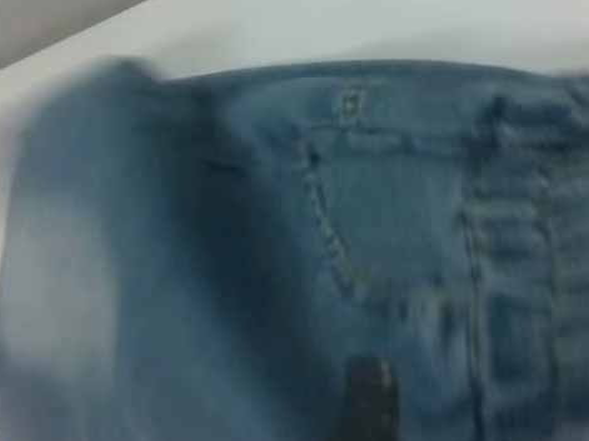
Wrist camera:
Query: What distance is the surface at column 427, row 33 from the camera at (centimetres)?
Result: About 33.8 centimetres
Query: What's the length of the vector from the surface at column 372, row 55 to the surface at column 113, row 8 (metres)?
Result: About 0.358 metres
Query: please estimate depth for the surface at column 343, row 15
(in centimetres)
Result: About 38.4 centimetres
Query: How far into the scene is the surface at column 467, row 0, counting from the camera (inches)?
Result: About 12.8 inches
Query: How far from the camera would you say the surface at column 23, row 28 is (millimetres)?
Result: About 695 millimetres
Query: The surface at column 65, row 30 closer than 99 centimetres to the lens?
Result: Yes
